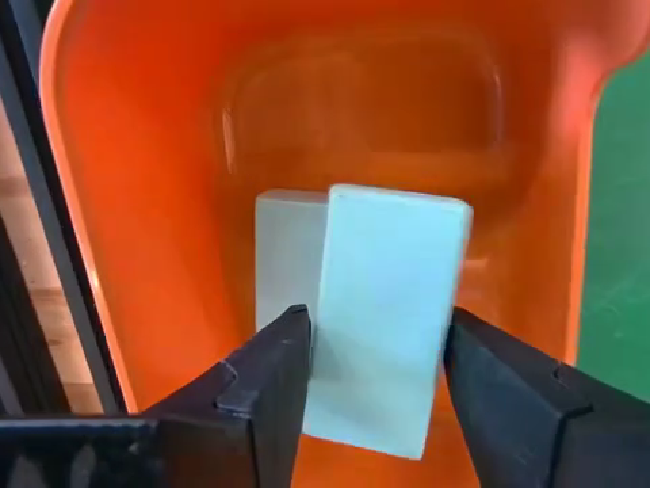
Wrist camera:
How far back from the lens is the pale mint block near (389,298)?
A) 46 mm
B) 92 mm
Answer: B
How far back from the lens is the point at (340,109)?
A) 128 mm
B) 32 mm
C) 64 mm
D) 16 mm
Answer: A
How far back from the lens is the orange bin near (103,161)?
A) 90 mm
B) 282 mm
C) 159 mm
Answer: A
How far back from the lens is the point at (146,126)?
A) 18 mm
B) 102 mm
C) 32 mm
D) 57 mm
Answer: B
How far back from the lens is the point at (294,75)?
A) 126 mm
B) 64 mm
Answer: A
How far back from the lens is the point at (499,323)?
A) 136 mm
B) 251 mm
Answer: A
